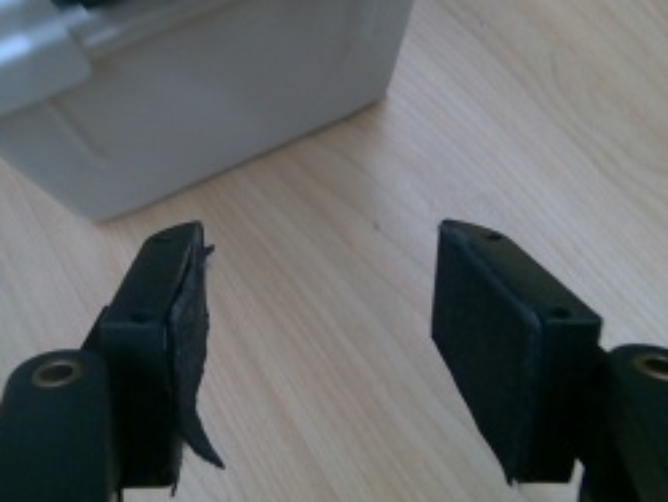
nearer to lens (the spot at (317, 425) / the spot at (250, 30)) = The spot at (250, 30)
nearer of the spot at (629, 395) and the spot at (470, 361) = The spot at (629, 395)
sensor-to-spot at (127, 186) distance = 23 cm
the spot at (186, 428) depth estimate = 8 cm
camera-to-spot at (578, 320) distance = 7 cm
